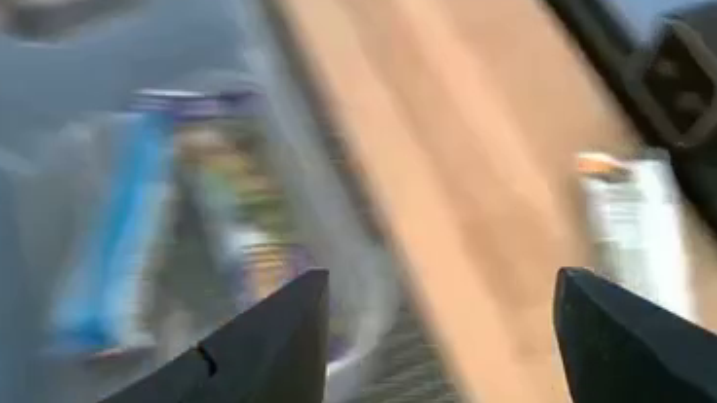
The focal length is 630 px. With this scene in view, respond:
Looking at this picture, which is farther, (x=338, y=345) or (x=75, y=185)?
(x=75, y=185)

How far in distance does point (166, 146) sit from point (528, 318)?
0.181 m

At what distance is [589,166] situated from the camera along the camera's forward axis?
28.2cm

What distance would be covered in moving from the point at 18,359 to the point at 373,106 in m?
0.199

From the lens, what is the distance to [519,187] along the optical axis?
0.991ft

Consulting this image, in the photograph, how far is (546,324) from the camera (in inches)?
10.58

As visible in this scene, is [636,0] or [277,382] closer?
[277,382]

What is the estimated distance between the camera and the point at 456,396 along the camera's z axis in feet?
0.840

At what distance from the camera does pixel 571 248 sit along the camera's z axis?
28.5 cm

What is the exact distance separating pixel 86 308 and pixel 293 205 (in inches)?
3.94

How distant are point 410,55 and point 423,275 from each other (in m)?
0.120

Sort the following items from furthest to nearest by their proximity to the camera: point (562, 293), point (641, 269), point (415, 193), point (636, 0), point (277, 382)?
1. point (636, 0)
2. point (415, 193)
3. point (641, 269)
4. point (562, 293)
5. point (277, 382)

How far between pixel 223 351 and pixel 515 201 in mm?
242

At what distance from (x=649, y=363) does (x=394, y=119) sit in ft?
0.829

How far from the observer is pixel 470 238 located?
11.46 inches

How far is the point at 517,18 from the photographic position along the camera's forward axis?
333 millimetres

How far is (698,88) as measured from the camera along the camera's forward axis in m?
0.254

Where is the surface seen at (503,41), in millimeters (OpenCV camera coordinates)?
(76, -84, 328)

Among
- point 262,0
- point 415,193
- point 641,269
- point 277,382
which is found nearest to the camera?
point 277,382

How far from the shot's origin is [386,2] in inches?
13.62

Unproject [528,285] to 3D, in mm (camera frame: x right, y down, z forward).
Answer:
(75, 37, 278)

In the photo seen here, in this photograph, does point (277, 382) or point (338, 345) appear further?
point (338, 345)

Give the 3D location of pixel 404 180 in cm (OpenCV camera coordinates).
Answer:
(2.2, -1.1, 30.7)
